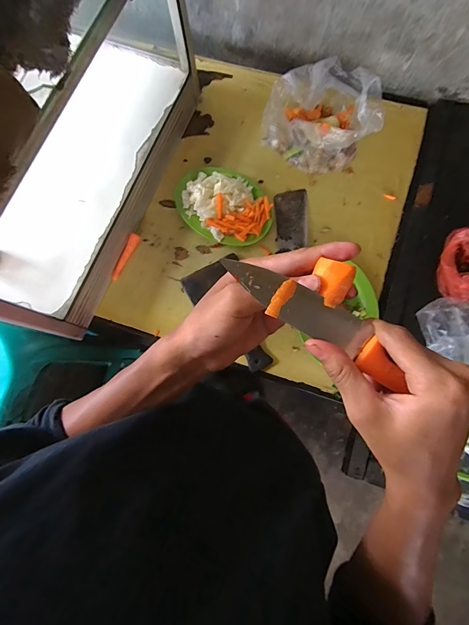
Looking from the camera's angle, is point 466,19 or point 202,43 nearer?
point 466,19

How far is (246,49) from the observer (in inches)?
36.76

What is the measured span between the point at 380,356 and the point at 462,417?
0.188ft

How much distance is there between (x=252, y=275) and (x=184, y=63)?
0.832 metres

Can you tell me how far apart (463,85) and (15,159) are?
1030 millimetres

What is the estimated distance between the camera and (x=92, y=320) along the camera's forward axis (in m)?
0.760

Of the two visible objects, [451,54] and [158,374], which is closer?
[158,374]

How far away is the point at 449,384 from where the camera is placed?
189mm

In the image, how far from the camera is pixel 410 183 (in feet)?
2.689

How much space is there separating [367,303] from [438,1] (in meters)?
0.645

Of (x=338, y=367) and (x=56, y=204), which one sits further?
(x=56, y=204)

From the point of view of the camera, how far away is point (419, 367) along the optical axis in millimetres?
200

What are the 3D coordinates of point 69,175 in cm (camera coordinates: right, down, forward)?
(-37.7, -31.3, 74.4)

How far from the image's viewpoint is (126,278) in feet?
2.564

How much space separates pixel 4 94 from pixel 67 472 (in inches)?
18.00

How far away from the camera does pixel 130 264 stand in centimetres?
78.8

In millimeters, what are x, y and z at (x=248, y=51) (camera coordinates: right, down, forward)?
(41, -752, 939)

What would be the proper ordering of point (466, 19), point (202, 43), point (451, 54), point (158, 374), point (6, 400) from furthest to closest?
point (202, 43) → point (451, 54) → point (466, 19) → point (6, 400) → point (158, 374)

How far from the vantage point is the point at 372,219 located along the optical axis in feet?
2.594

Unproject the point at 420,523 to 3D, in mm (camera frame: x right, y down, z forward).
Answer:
(134, 152, 234)

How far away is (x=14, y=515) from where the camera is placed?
0.174 meters

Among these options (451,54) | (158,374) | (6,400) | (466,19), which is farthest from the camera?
(451,54)

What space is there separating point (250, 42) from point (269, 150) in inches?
13.08
